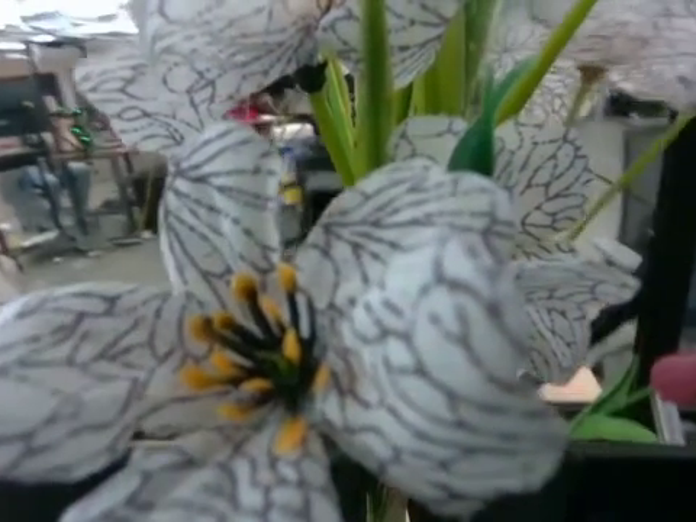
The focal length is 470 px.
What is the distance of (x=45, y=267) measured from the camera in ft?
12.034

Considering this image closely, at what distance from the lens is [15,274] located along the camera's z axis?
140.53 inches

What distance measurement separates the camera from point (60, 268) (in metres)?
3.623

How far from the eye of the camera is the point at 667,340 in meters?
0.545

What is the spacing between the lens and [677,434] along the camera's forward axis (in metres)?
0.579

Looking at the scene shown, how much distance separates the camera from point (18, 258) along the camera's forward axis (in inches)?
151.95

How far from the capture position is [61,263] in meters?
3.752

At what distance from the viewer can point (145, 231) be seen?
14.000 feet
